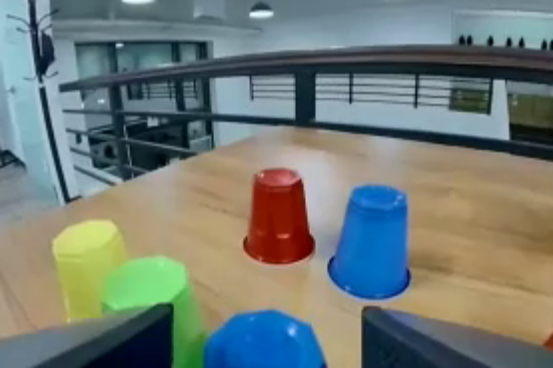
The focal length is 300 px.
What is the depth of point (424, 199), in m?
0.387
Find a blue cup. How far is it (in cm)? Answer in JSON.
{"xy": [370, 261], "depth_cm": 22.4}
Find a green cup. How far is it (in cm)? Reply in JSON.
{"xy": [156, 279], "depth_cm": 15.0}
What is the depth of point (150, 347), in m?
0.076
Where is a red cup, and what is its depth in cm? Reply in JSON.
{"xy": [276, 225], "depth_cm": 27.2}
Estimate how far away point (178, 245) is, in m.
0.318
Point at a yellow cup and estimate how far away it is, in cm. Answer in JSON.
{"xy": [90, 247], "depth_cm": 18.1}
